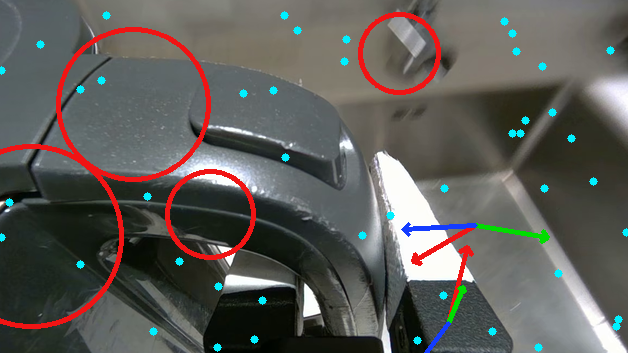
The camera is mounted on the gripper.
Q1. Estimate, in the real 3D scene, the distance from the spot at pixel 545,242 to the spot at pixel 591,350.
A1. Just about 16.7 cm.

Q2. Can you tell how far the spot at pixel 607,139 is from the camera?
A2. It's 49.2 cm away.

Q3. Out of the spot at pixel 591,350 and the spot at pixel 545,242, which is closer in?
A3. The spot at pixel 591,350 is in front.

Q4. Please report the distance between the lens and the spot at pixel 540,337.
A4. The depth is 49.8 cm.

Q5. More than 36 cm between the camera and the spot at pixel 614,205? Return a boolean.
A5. True

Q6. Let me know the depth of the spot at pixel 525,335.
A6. Looks like 49.9 cm.

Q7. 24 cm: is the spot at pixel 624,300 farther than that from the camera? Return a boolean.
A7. True

